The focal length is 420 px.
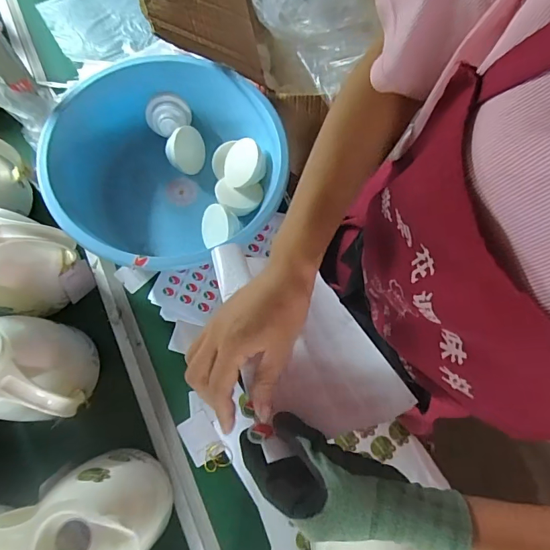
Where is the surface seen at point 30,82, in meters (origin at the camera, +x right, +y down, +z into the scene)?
(-0.392, -0.309, 0.668)

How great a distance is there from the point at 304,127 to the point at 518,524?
66.9 cm

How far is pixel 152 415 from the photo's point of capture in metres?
0.659

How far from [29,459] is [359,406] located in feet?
2.618

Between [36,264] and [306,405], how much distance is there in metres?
0.461

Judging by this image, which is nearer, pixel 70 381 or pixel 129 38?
pixel 70 381

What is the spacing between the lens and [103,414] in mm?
961

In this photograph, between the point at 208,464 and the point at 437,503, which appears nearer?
the point at 437,503

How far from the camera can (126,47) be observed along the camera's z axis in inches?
34.95

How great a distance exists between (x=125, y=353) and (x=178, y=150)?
36.0 cm

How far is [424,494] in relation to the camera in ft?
1.075

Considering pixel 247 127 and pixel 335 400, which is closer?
pixel 335 400

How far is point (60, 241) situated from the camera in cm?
58.4

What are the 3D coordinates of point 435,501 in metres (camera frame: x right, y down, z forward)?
(0.125, 0.176, 0.324)

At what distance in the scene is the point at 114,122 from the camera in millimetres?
743

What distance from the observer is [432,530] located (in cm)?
31.3

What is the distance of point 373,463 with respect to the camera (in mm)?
348

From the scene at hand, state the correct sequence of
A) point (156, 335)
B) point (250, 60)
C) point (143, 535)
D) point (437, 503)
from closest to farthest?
point (437, 503) → point (143, 535) → point (156, 335) → point (250, 60)

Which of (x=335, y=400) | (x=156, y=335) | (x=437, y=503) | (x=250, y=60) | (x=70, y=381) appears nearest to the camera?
(x=437, y=503)

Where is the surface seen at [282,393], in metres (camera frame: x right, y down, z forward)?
(0.007, 0.108, 0.381)

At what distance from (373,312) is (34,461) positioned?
32.15 inches

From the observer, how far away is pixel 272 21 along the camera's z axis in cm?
80.8

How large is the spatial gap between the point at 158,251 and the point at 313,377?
442 mm
